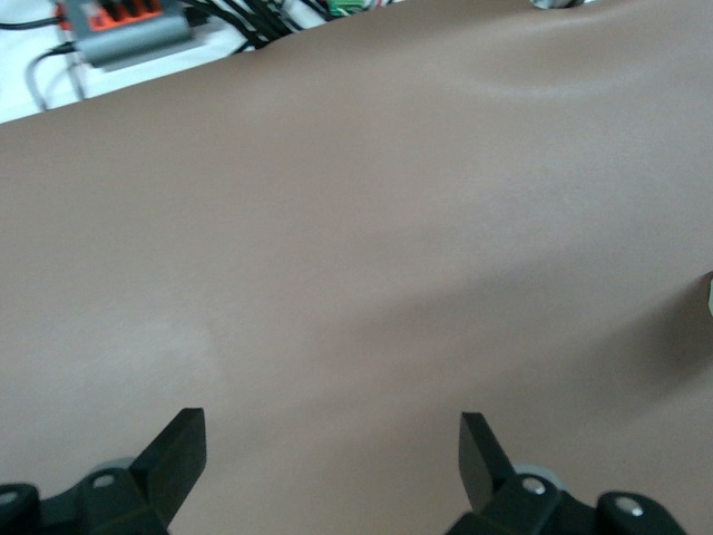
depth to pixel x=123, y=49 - 376 millimeters
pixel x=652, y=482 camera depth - 404 millimeters
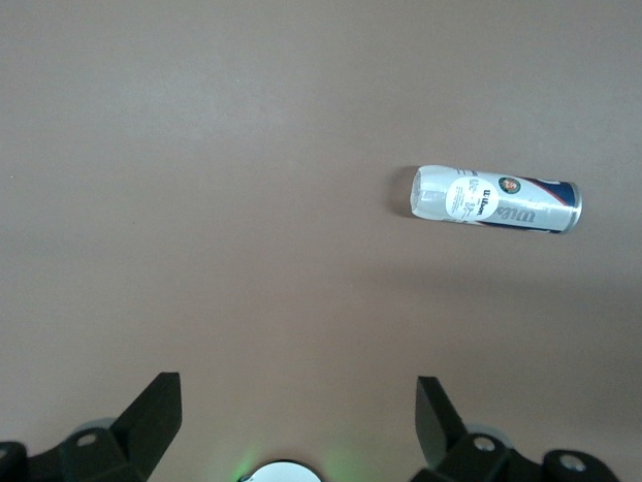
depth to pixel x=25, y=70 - 588 millimeters
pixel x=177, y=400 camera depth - 147 millimeters
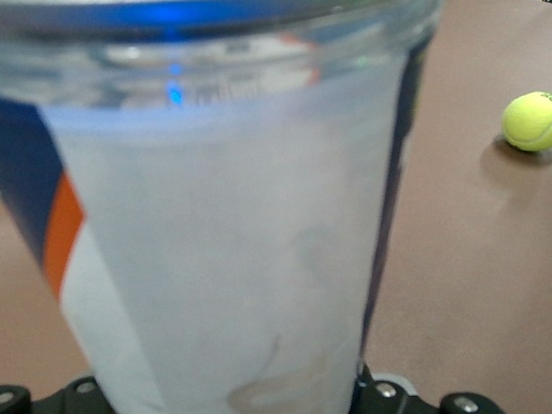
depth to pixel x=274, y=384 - 83 millimeters
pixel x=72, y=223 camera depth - 64 millimeters
